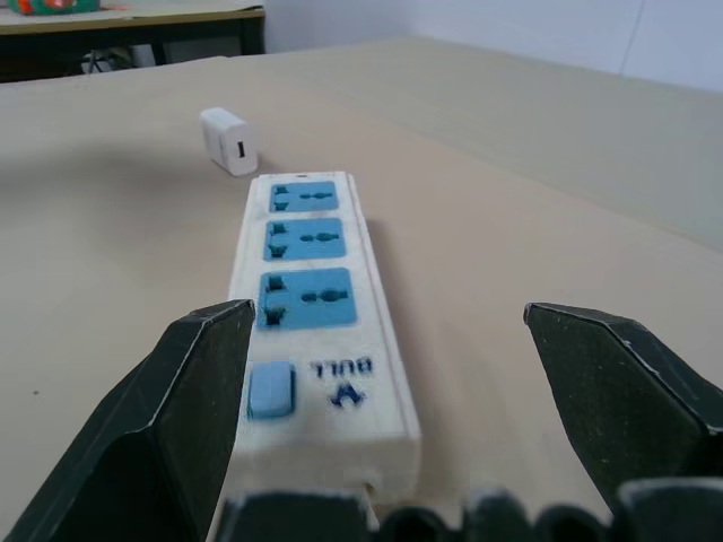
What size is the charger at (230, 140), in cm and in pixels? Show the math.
Physical size ≈ 4.9 cm
Edge pixels: (223, 108), (238, 176)
Size in pixels = sqrt((238 - 223)^2 + (176 - 108)^2) = 70 px
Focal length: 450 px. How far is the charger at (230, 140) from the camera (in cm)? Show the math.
Depth = focal length * physical size / size in pixels = 450 * 4.9 / 70 = 31.5 cm
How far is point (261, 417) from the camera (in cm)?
12.1
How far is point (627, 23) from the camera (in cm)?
56.2
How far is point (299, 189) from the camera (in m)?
0.239
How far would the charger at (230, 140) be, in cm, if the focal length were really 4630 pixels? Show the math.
Depth = focal length * physical size / size in pixels = 4630 * 4.9 / 70 = 324.1 cm
